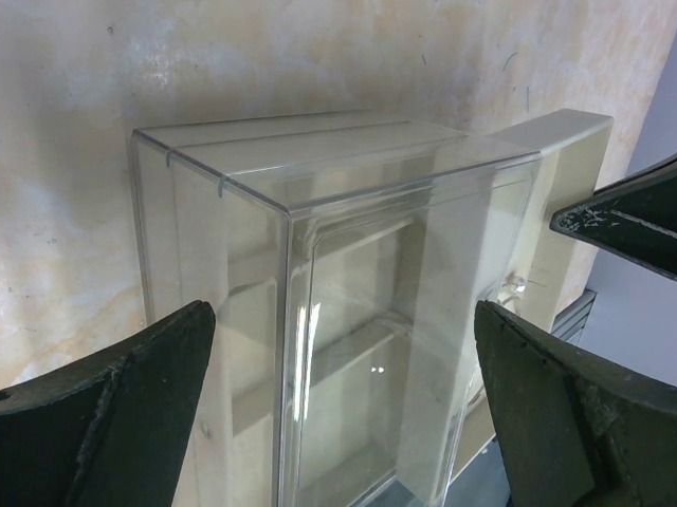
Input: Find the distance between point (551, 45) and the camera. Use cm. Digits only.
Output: 37.6
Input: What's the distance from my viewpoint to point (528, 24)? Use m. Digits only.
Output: 0.341
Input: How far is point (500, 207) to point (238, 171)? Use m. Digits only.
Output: 0.126
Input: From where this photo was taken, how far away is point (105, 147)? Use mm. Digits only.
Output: 174
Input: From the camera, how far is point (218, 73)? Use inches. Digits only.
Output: 7.6
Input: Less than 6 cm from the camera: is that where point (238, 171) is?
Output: no
